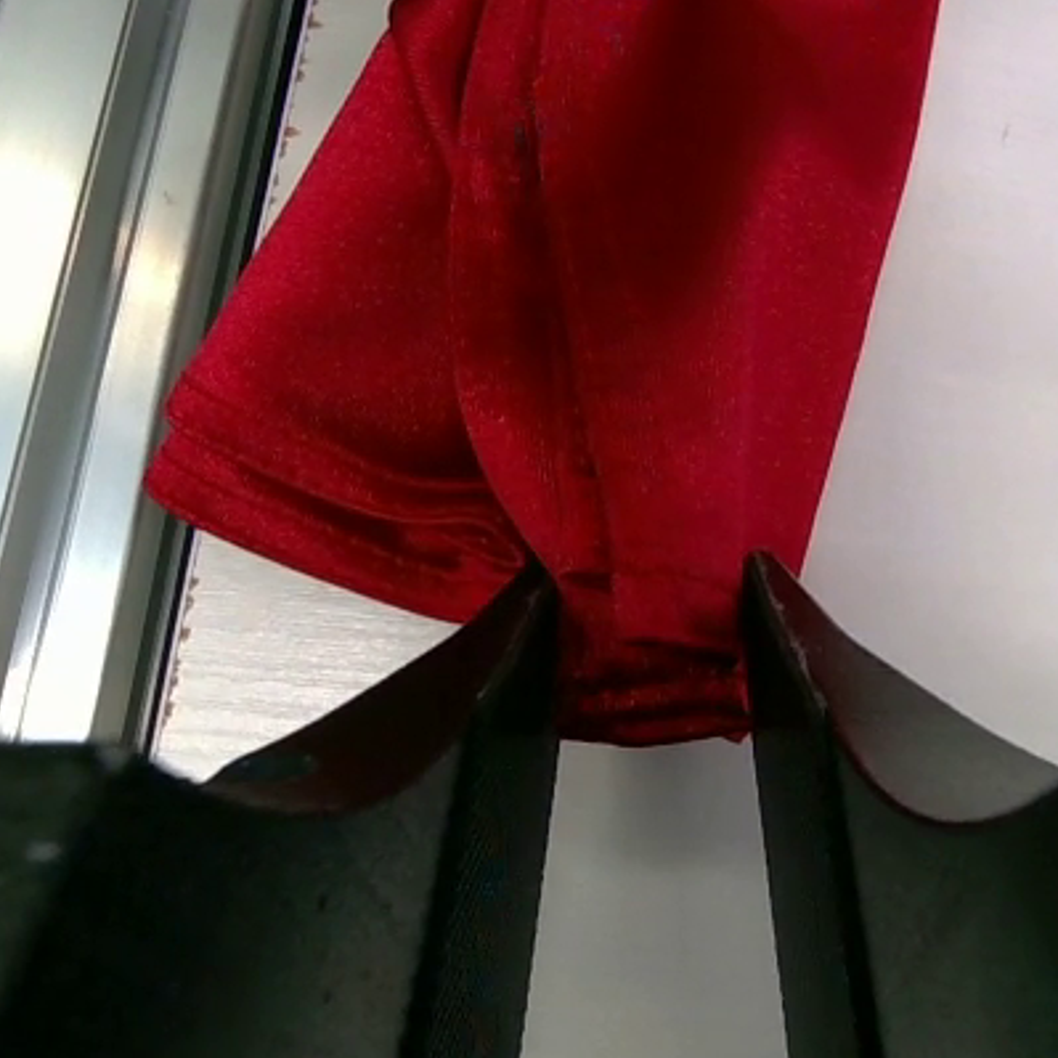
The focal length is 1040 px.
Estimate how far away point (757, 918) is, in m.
0.157
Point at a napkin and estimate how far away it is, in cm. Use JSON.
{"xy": [608, 269], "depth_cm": 13.7}
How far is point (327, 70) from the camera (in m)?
0.180
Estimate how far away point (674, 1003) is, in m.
0.152
